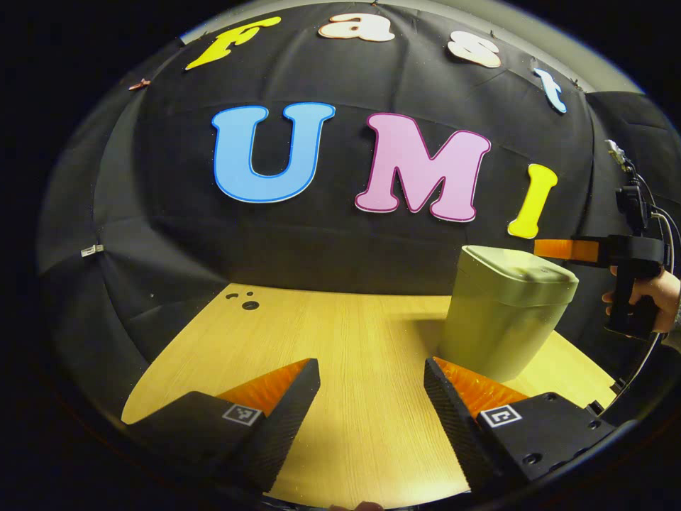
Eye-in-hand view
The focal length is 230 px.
Query: Find the distance between the garbage bin at pixel (506, 319) and the camera.
Result: 279 mm
Query: Say the depth of point (275, 265).
Result: 665 mm
Query: What depth would a depth sensor at the camera report for the wooden table at pixel (354, 333)?
Result: 540 mm
Query: How much more distant than point (447, 347) is point (201, 187)?
Result: 98 mm
Query: Which of the two, point (535, 352) or point (242, 346), is further from the camera?
Result: point (242, 346)
